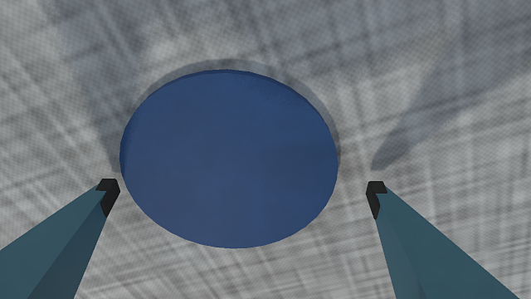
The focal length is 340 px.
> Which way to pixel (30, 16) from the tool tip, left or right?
left
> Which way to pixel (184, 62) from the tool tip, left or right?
left
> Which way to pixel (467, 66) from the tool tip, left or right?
right
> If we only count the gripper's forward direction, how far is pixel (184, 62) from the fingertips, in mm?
9
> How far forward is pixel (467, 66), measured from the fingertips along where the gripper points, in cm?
1.0
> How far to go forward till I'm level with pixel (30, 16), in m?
0.009
